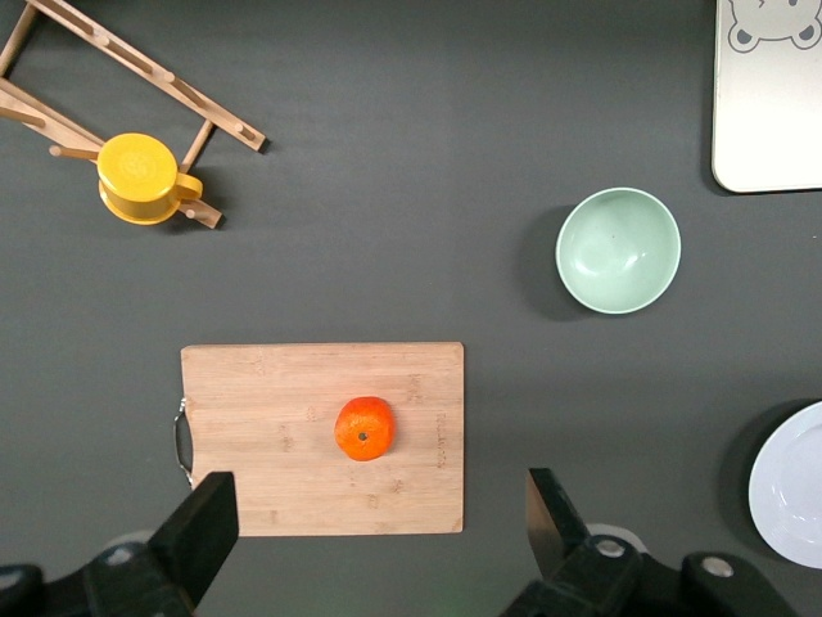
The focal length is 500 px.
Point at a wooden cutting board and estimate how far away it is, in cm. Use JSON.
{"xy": [263, 404], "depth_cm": 59.0}
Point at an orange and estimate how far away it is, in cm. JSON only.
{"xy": [364, 429], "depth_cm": 54.0}
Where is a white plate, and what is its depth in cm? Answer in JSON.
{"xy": [786, 476], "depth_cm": 60.6}
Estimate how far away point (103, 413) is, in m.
0.597
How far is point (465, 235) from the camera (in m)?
0.577
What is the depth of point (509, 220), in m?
0.576
